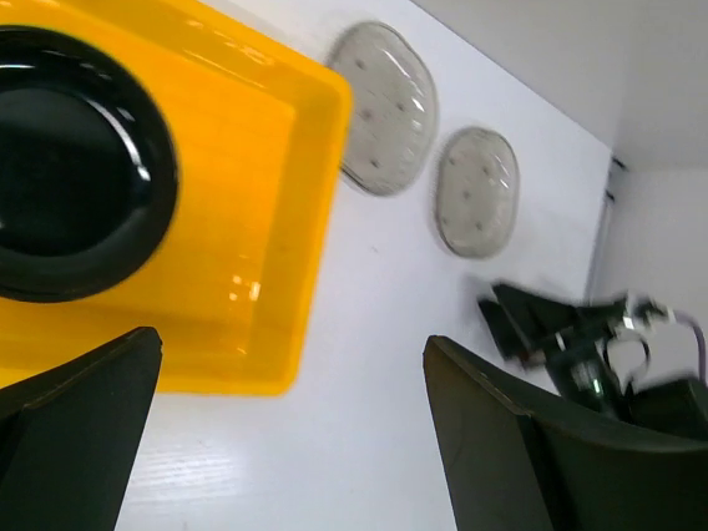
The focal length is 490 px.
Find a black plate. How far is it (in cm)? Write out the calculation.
Position in the image: (41, 163)
Edge pixels: (44, 30), (44, 302)
Span in the image = 302 − 30 = 272 px
Actual span ≈ 14.9 cm
Distance from the camera = focal length × actual span / span in the image = 490 × 14.9 / 272 = 26.8 cm
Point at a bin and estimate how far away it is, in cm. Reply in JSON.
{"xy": [247, 170], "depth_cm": 39.6}
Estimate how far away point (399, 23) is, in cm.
47.0
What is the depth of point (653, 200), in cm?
78.6
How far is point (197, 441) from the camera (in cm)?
40.6
